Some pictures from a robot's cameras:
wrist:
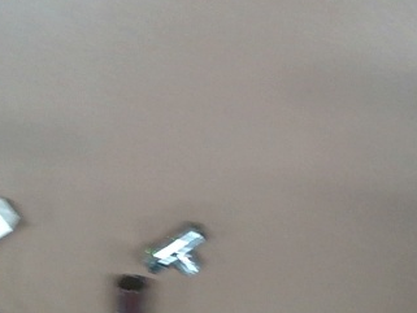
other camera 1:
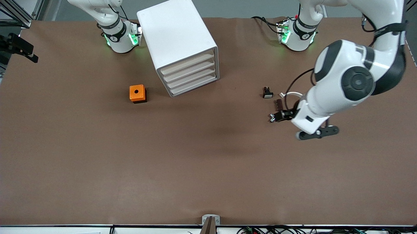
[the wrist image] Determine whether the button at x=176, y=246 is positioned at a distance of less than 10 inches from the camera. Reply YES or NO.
NO
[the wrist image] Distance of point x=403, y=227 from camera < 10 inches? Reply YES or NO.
NO
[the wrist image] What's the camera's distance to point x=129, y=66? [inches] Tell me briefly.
17.2 inches or so.
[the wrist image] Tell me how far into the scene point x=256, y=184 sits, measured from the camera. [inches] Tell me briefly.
18.1 inches from the camera.
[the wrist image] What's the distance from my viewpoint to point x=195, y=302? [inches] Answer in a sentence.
That's 19.4 inches.
